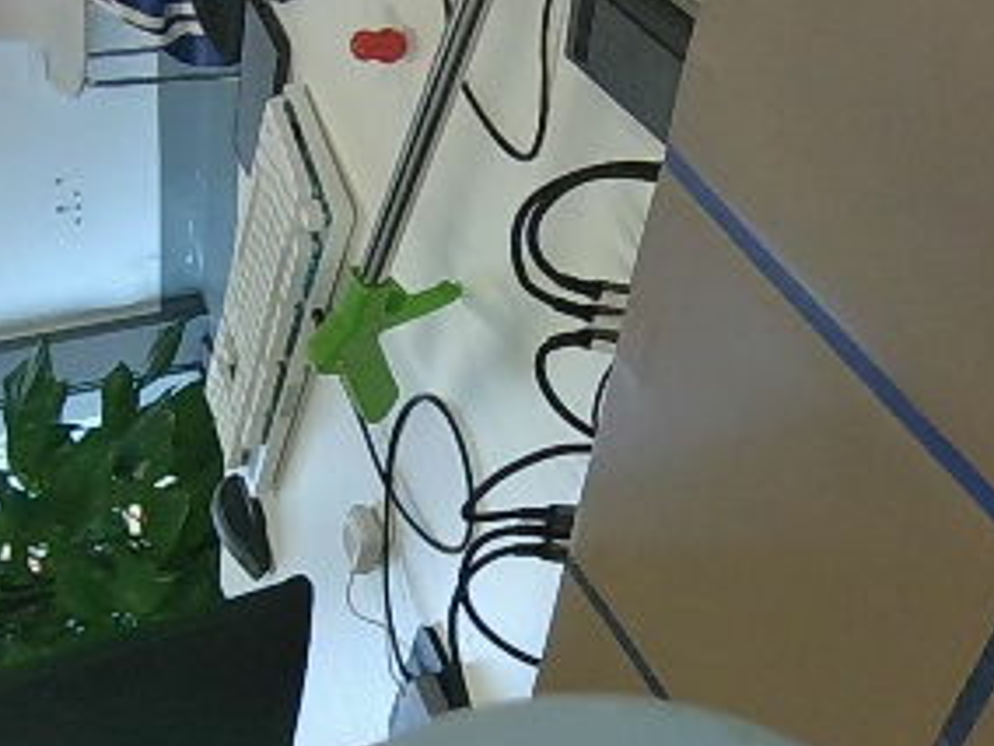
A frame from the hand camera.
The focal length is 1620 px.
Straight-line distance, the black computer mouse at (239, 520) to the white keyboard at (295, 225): 44.6 cm.
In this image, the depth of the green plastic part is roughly 101.0 cm.
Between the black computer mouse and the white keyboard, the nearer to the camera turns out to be the white keyboard.
